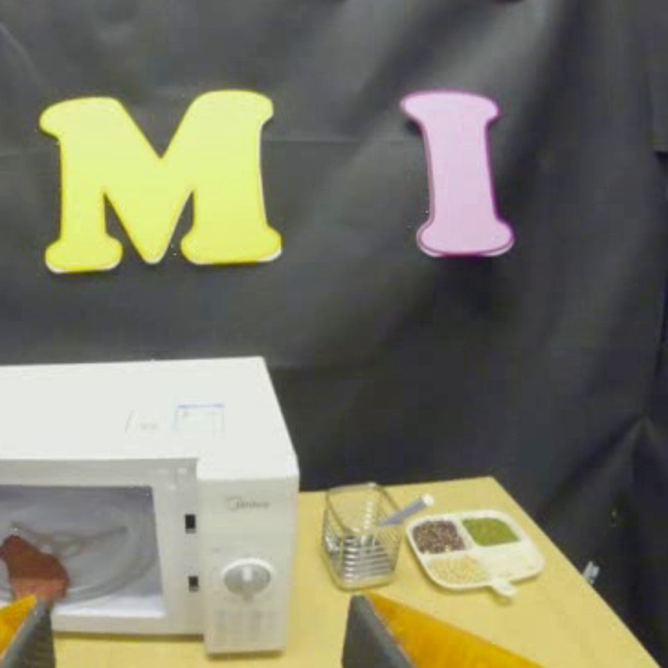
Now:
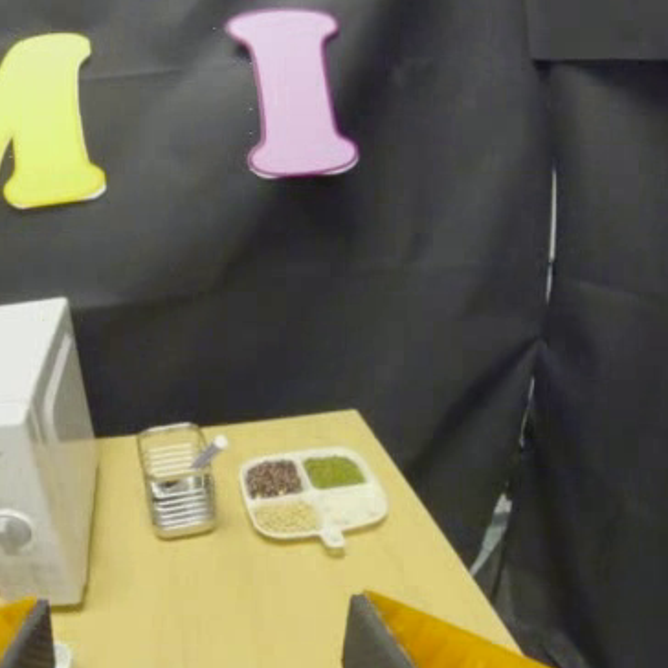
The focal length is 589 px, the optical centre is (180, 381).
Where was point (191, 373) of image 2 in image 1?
[346, 437]
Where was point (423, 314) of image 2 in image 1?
[552, 388]
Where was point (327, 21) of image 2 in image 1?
[490, 106]
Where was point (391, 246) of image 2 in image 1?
[532, 324]
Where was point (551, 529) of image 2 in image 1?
[636, 589]
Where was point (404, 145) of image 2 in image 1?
[547, 230]
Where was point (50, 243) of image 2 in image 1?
[223, 300]
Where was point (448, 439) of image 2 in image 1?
[560, 506]
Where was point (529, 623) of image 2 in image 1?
out of view
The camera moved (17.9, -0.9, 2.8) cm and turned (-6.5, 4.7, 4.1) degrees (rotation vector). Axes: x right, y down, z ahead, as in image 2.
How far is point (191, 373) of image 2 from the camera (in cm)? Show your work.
Same point in image 1: (346, 437)
Lens distortion: too large to triangulate
Estimated depth ≈ 94.8 cm
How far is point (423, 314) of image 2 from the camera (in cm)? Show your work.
Same point in image 1: (552, 388)
Lens distortion: too large to triangulate
Estimated depth ≈ 90.7 cm
